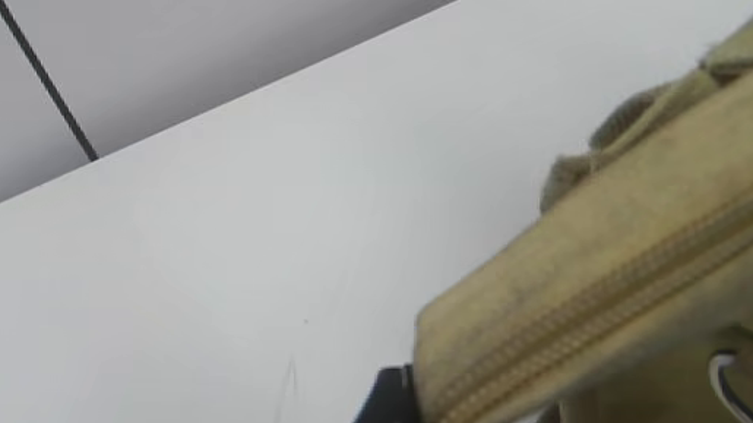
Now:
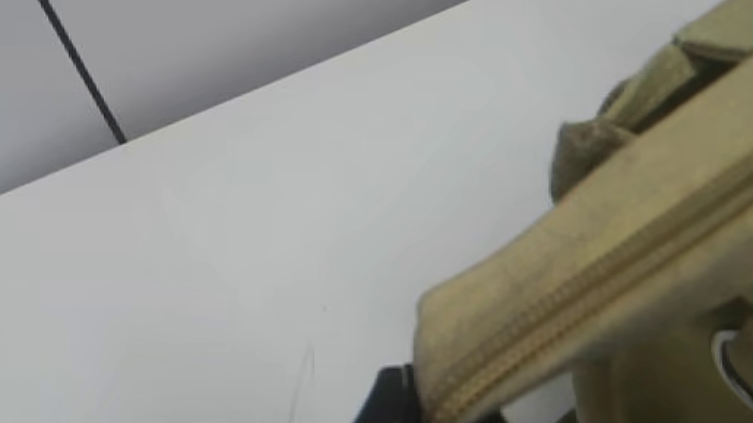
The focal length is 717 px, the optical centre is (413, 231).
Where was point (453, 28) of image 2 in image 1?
[429, 31]
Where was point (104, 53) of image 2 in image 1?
[74, 68]
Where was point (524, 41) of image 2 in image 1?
[500, 42]
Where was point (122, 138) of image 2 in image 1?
[93, 154]
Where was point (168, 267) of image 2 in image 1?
[146, 283]
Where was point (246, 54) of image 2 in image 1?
[220, 65]
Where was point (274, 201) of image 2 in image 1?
[252, 212]
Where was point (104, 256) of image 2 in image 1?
[80, 275]
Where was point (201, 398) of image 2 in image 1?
[182, 416]
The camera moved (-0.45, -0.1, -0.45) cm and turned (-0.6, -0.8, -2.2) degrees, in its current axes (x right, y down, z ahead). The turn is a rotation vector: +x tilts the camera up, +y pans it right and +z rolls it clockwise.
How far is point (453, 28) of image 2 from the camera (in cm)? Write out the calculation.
In image 1: (429, 31)
Lens distortion: small
Corrected for the turn = (429, 31) rotated by (0.6, 0.8, 2.2) degrees = (447, 24)
Shift in x = 447 - 453 = -6 px, too small to triangulate
Depth ≈ 48.8 cm
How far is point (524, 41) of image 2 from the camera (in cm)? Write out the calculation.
In image 1: (500, 42)
Lens distortion: small
Corrected for the turn = (500, 42) rotated by (0.6, 0.8, 2.2) degrees = (518, 37)
Shift in x = 518 - 524 = -6 px, too small to triangulate
Depth ≈ 46.9 cm
